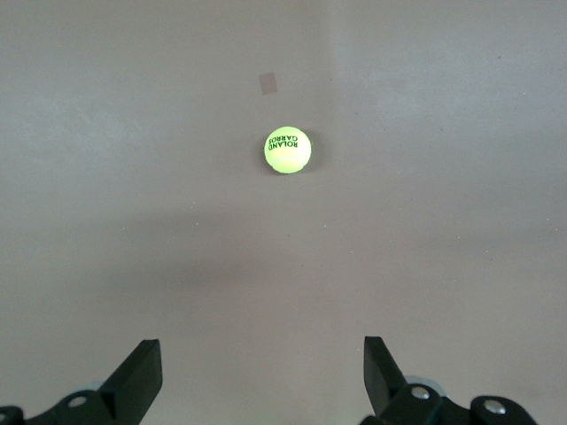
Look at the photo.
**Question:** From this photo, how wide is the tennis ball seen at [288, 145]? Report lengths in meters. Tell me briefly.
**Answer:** Measured across, the tennis ball seen at [288, 145] comes to 0.066 meters.

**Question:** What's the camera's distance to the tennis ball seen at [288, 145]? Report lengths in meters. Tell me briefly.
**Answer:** The range from the camera to the tennis ball seen at [288, 145] is 0.479 meters.

